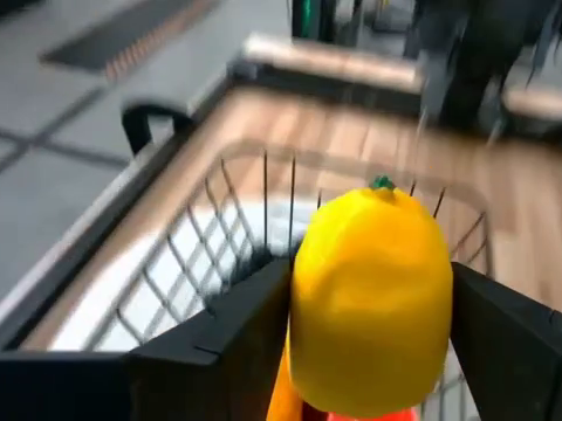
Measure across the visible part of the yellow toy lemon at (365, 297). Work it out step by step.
Actual span ≈ 3.7 cm
Opposite edges: (292, 297), (451, 297)
Span in pixels = 451 - 292 = 159 px
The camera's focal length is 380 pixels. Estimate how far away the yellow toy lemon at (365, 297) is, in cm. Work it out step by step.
Distance = focal length * actual span / span in pixels = 380 * 3.7 / 159 = 8.8 cm
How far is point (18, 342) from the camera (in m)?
0.31
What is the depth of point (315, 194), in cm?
46.3
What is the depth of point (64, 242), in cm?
37.8
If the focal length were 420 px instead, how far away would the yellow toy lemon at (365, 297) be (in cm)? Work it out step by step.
Distance = focal length * actual span / span in pixels = 420 * 3.7 / 159 = 9.8 cm
